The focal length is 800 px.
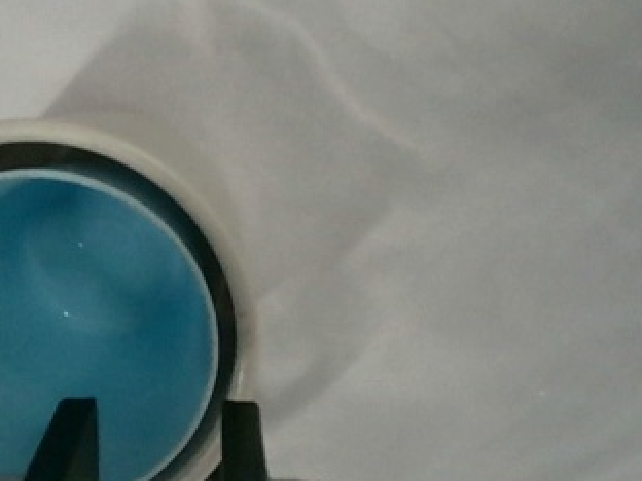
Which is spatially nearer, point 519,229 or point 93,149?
point 93,149

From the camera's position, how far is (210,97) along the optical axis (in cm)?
23.5

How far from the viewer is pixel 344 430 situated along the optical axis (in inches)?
10.45

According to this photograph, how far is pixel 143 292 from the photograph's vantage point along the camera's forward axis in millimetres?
231

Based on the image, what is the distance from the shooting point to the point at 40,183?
0.22 m

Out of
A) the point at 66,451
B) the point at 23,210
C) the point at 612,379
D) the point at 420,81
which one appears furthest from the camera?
the point at 612,379

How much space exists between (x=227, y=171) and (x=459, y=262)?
7.7 cm

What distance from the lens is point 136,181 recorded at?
15.8cm

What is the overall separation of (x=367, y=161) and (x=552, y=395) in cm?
9.6

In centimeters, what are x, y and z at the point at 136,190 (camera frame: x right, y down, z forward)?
(-3.7, -1.0, 15.7)

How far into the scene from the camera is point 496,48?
0.24 metres

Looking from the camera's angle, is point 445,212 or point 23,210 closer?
point 23,210

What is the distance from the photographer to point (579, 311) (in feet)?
0.86

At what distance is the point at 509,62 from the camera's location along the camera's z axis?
242 millimetres

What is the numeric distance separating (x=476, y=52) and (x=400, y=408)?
0.372ft

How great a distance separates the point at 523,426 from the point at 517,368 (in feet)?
0.07

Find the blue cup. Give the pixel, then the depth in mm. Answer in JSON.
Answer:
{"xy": [42, 340], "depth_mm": 219}

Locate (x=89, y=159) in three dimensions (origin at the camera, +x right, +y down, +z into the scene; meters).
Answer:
(-0.047, -0.016, 0.156)
